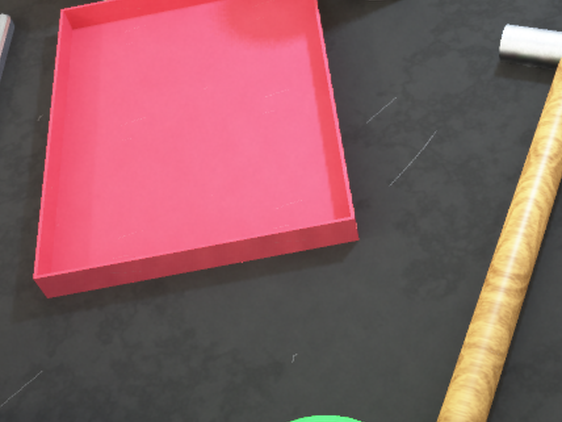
- Quick check: how far is the tray at (191, 133) from the hammer at (527, 221)?
- about 10.2in
- camera to pixel (237, 370) longer than camera to the tray at (191, 133)? Reply YES or NO.
- NO
- Where along the depth axis is the hammer at (527, 221), counting from the camera?
- about 20.5in
- Guess how far pixel (298, 195) is from the lens.
- about 23.6in
- What distance is pixel (273, 154) from the camera at?
- about 24.7in
- Which is at a greater distance from the camera, pixel (91, 305) or pixel (370, 38)?
- pixel (370, 38)
